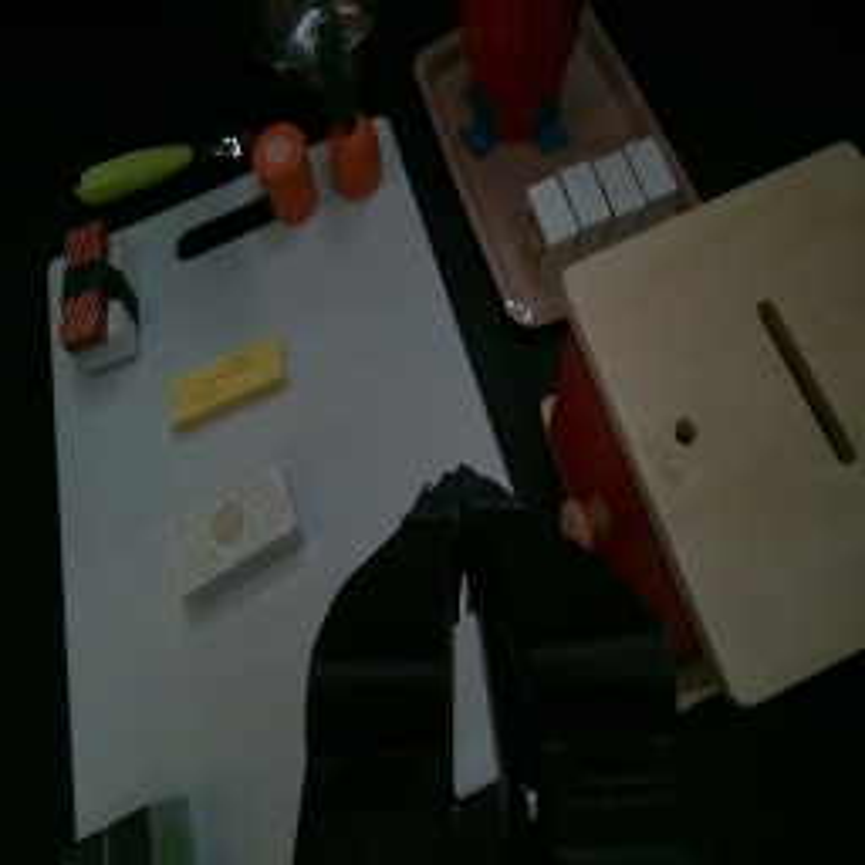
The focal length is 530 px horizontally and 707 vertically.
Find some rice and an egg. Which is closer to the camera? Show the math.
Rice: pixel (241, 532), depth ≈ 29.2 cm
Egg: pixel (231, 383), depth ≈ 33.5 cm
Compare the depths: 29.2 < 33.5
Closer: rice
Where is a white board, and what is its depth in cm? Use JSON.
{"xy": [258, 677], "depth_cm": 28.7}
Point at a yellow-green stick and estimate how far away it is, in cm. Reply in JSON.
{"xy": [140, 174], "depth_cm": 39.6}
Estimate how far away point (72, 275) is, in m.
0.340
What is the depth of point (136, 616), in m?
0.303
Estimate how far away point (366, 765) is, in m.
0.071
